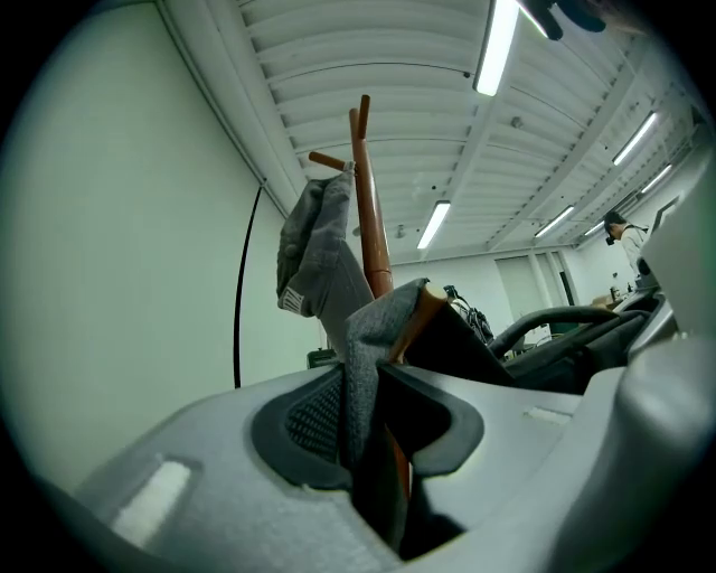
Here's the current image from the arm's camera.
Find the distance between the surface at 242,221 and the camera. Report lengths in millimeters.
approximately 1071 millimeters
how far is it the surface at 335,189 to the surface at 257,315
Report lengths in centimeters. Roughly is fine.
approximately 129 centimeters
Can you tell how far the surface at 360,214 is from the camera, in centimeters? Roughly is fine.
approximately 21 centimeters
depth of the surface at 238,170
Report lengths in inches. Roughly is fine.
approximately 40 inches
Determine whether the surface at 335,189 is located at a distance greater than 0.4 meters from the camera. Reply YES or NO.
NO
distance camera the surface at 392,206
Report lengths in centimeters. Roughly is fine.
approximately 243 centimeters
